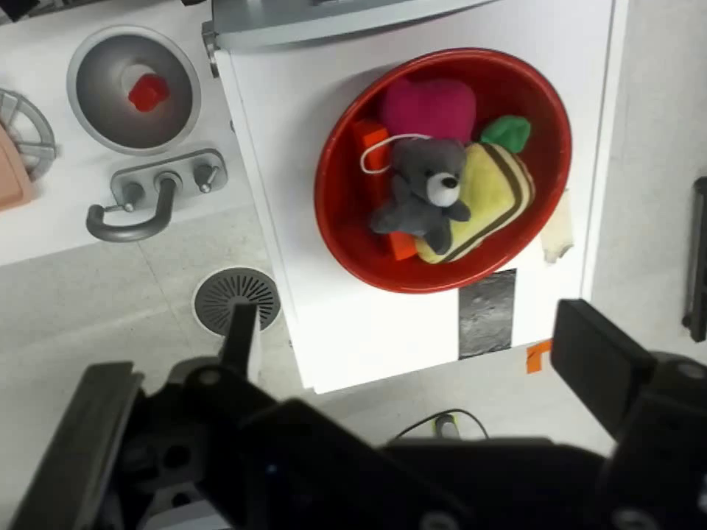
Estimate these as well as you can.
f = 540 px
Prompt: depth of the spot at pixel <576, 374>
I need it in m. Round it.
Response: 0.15

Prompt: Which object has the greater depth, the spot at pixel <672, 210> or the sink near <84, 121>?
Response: spot at pixel <672, 210>

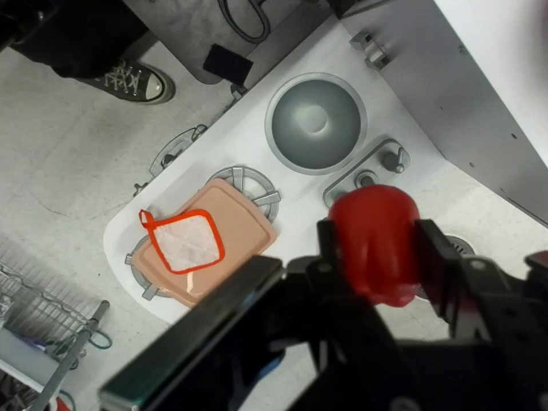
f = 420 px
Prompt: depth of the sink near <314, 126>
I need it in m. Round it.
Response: 0.68

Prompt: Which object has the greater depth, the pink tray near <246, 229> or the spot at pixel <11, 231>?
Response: spot at pixel <11, 231>

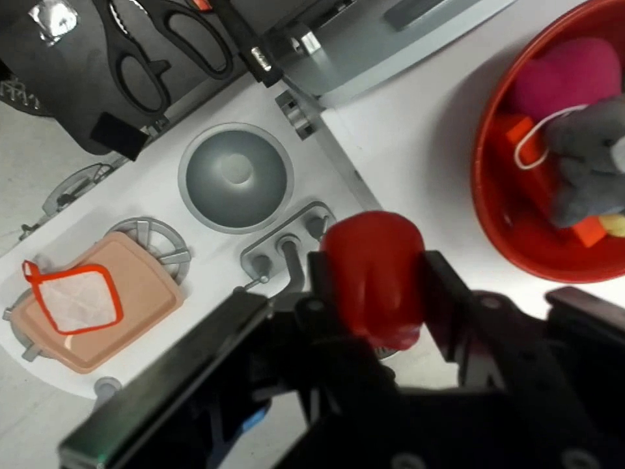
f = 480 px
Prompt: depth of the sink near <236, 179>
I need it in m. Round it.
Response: 0.69

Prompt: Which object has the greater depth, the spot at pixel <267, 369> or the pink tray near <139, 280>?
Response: pink tray near <139, 280>

